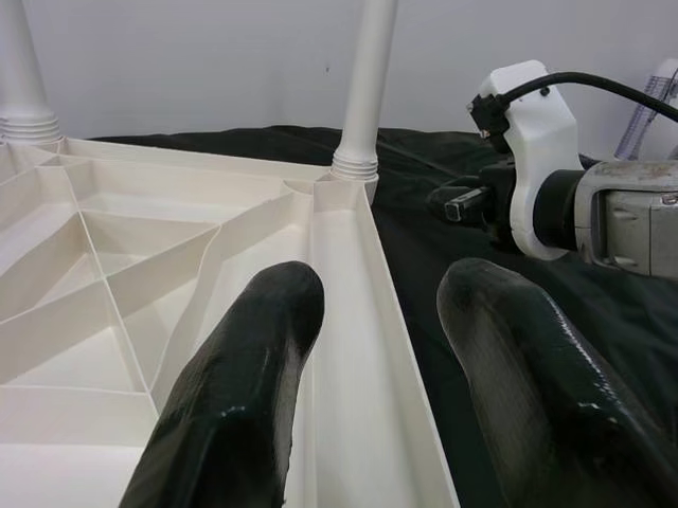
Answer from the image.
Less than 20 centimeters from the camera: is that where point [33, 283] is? No.
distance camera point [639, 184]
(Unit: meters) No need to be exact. I'd estimate 0.21 meters.
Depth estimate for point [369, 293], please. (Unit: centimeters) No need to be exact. Roughly 30 centimeters from the viewpoint.
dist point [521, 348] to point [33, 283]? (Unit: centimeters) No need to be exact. Approximately 28 centimeters.
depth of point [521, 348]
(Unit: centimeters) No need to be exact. Maybe 7 centimeters.
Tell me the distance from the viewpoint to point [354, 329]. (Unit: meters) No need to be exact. Looks like 0.27 meters.
